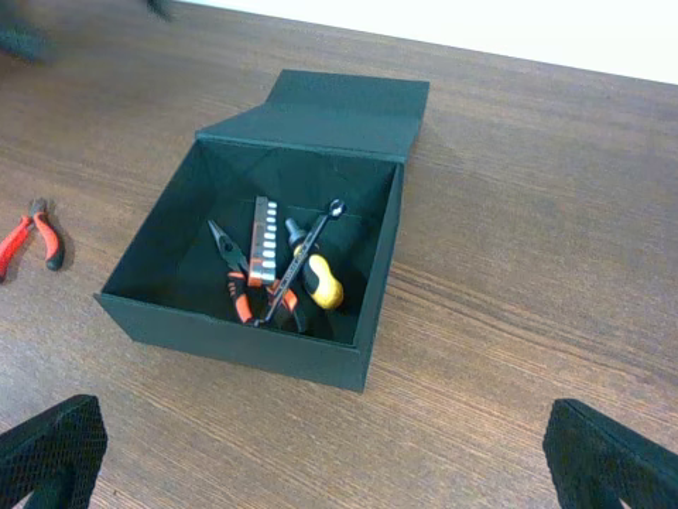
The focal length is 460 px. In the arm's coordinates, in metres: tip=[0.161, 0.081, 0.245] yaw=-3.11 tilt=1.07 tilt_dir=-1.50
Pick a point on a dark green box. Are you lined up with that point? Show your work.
Dark green box: pixel (230, 337)
Going straight down, the gripper lands: below the image
Gap right in the image ≈ -0.081 m
Gap up in the image ≈ 0.120 m
Image right, in the arm's axes = (cos(yaw), sin(yaw)) = (cos(-3.11), sin(-3.11)) = (-1.000, -0.032)
Image up, in the arm's axes = (-sin(yaw), cos(yaw)) = (0.032, -1.000)
Move = gap right × image right + gap up × image up = -0.081 × (-1.000, -0.032) + 0.120 × (0.032, -1.000) = (0.085, -0.117) m
Goal = tip + move = (0.161, 0.081) + (0.085, -0.117) = (0.246, -0.036) m
Length of the move = √(0.085² + (-0.117)²) = 0.145 m
Lined up (within 0.02 m)? 0.145 ≥ 0.02, so no
